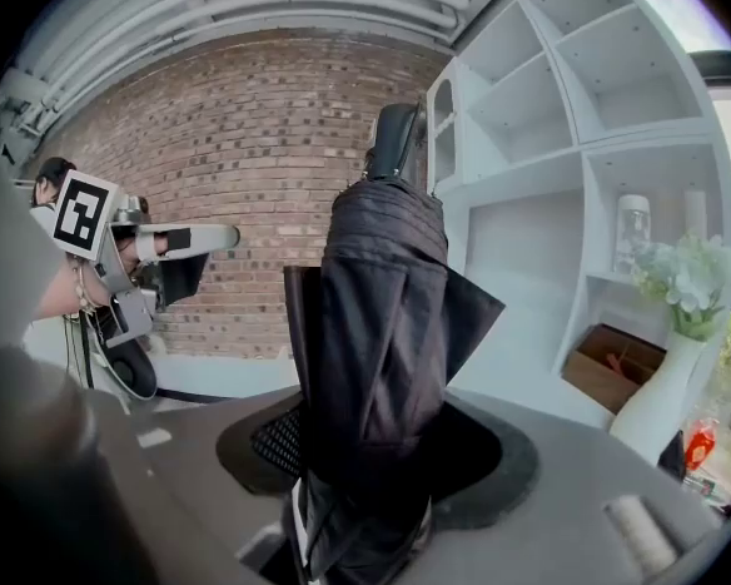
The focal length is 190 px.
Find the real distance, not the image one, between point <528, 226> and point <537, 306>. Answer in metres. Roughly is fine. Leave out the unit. 0.31
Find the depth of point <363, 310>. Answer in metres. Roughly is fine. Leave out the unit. 0.07
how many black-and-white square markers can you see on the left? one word One
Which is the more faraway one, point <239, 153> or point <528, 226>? point <239, 153>
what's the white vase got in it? pale flowers and green leaves
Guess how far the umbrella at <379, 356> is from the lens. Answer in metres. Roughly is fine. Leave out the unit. 0.07
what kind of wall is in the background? It's a brown-red brick wall with white pipes running above it.
